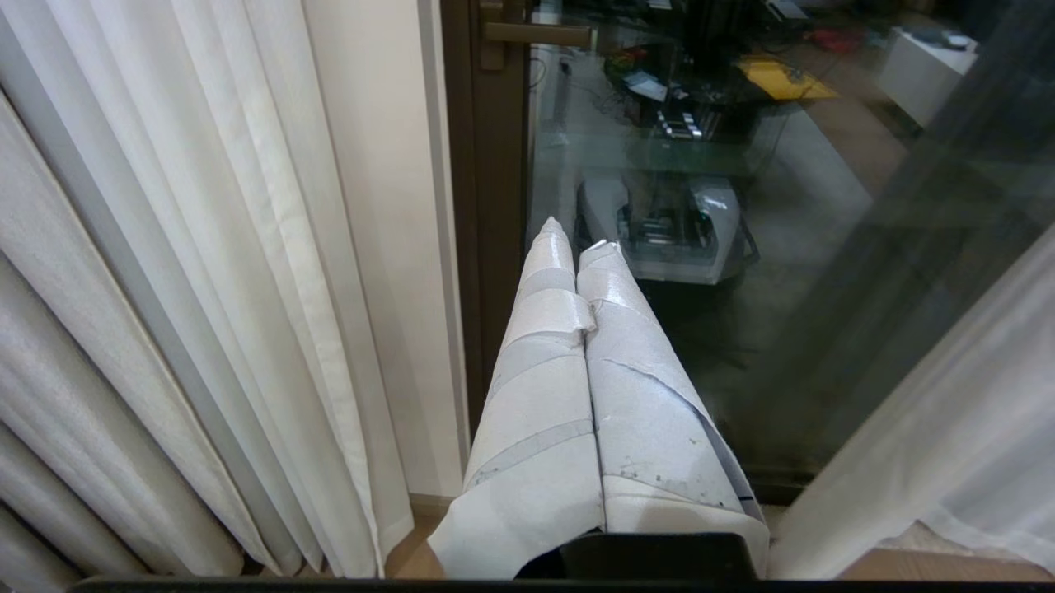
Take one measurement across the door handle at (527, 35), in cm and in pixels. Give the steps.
True span ≈ 12.0 cm
Edges: (480, 35), (592, 35)
Apparent span = 592 − 480 = 112 px
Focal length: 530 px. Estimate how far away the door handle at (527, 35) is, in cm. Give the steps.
Distance = focal length × true span / apparent span = 530 × 12.0 / 112 = 56.8 cm
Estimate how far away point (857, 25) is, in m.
0.603
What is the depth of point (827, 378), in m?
1.017
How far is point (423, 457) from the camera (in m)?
1.074
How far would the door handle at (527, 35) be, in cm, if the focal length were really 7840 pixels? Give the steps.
Distance = focal length × true span / apparent span = 7840 × 12.0 / 112 = 840.0 cm
